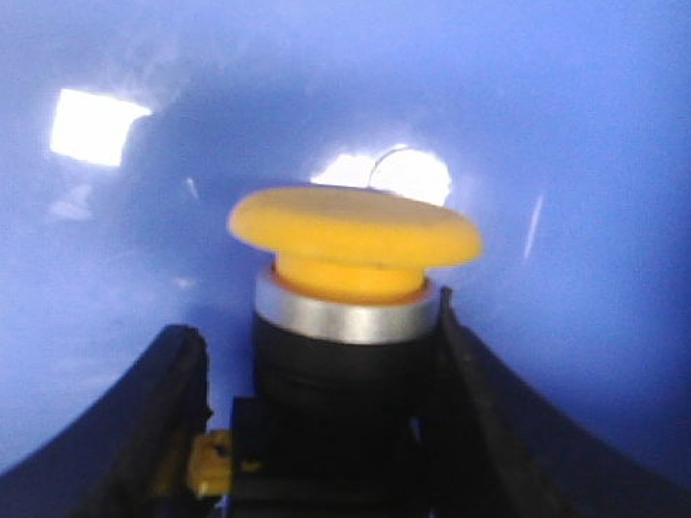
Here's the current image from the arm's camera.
Camera distance of the spot at pixel (x=224, y=89) in millimeters? Somewhere near 119 mm.
Let me know the depth of the spot at pixel (x=467, y=228). Answer in millimeters. The camera is 113 mm from the spot at pixel (x=467, y=228).
What is the direct line distance between the spot at pixel (x=224, y=89) and the spot at pixel (x=190, y=330) in millimeters? Close to 42 mm.
Roughly how far is the spot at pixel (x=157, y=133) from the spot at pixel (x=472, y=108) in the actual scene in millimeters? approx 56 mm
In this picture, how far from the camera is the spot at pixel (x=2, y=317) in millimeters? 120 mm.
